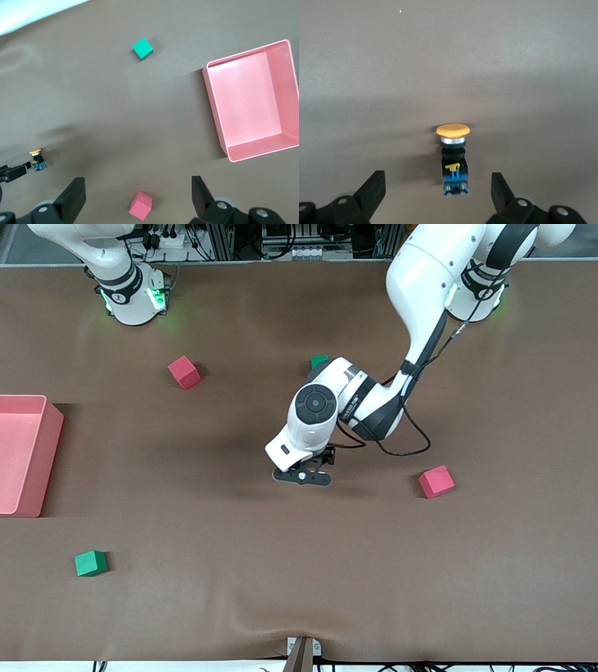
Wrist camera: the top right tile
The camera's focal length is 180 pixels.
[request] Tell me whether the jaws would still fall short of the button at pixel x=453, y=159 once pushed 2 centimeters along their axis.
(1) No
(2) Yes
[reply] 2
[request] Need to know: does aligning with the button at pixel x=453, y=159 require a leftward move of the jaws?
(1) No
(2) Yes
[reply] 1
